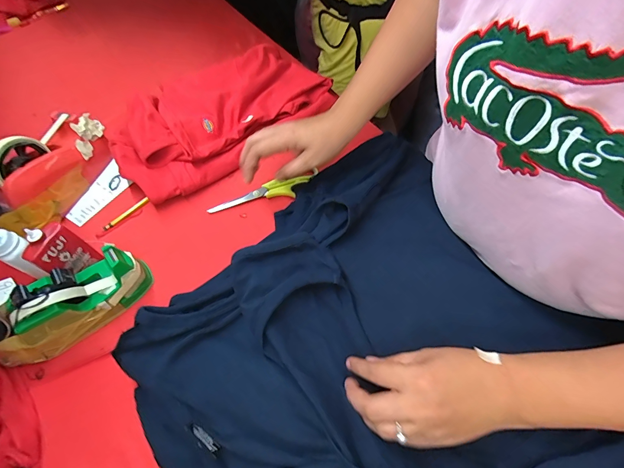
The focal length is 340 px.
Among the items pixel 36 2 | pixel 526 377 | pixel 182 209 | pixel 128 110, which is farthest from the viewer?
pixel 128 110

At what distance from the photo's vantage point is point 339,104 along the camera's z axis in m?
0.452

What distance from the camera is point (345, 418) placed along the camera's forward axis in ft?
1.198

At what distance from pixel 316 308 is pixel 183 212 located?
0.283m

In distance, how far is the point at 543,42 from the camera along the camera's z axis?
19.9cm

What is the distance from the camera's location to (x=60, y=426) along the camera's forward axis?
15.18 inches

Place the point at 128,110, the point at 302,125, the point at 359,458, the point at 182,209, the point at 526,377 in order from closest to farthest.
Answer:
the point at 526,377 → the point at 359,458 → the point at 302,125 → the point at 182,209 → the point at 128,110

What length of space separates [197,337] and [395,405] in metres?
0.232

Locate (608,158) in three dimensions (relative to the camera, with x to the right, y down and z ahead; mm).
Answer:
(185, -47, 210)

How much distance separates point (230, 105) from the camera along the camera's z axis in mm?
623

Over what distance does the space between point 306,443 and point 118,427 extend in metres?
0.216

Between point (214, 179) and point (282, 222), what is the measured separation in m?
0.155

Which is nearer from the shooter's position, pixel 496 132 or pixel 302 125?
pixel 496 132

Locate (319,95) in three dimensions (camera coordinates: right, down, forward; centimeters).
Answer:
(1.3, -26.4, 63.4)

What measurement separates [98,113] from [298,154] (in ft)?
3.056

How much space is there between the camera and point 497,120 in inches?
9.94

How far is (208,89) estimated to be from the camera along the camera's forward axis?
630mm

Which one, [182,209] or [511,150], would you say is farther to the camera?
[182,209]

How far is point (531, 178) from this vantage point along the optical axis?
0.854 ft

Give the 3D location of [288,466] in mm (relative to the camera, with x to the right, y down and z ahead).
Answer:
(-24, 237, 346)

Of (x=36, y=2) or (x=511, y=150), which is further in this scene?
(x=36, y=2)

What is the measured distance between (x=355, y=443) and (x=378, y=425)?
5.5 centimetres

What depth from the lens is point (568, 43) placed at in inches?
7.55
